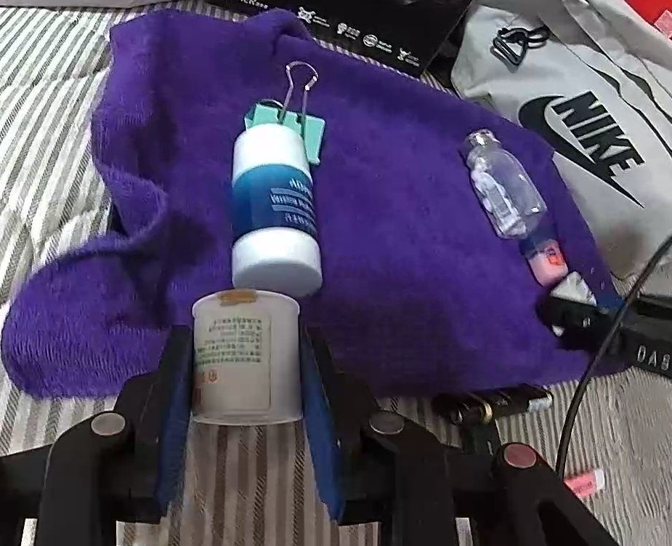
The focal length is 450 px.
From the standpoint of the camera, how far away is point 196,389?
0.103 meters

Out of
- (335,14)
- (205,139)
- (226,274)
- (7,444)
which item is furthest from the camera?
(335,14)

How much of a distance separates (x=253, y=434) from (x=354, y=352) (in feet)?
0.192

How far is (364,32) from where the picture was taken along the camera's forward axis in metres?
0.346

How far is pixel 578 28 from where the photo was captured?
1.046ft

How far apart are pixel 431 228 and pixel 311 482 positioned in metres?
0.166

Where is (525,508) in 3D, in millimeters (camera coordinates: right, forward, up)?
(33, 62, -39)

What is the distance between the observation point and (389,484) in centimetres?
7.1

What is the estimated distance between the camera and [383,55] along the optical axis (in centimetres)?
37.0

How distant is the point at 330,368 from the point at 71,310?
0.257 feet

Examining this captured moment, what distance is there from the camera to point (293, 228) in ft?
0.562

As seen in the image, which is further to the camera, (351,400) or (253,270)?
(253,270)

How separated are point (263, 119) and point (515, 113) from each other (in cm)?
26.0

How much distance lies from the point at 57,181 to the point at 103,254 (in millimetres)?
80

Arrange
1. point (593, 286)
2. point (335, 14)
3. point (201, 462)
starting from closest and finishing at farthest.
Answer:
point (201, 462)
point (593, 286)
point (335, 14)

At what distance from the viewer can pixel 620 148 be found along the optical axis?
0.332 metres

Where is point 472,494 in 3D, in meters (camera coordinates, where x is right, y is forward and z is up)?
(0.026, 0.071, -0.040)

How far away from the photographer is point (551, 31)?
34.0 centimetres

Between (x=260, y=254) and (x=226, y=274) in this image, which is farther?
(x=226, y=274)

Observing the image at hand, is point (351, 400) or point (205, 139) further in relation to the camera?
point (205, 139)

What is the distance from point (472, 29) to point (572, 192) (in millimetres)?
176

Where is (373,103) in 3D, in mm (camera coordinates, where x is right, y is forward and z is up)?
(29, 296, 116)

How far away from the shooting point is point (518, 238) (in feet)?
1.015
